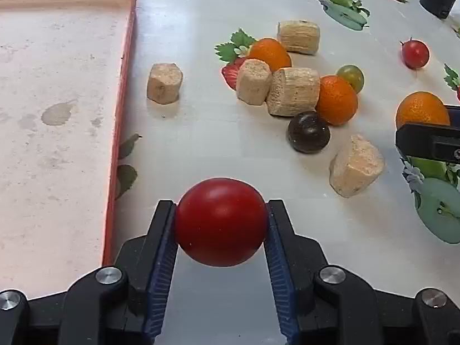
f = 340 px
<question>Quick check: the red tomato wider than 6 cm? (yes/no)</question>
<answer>no</answer>
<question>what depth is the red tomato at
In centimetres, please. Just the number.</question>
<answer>10.2</answer>
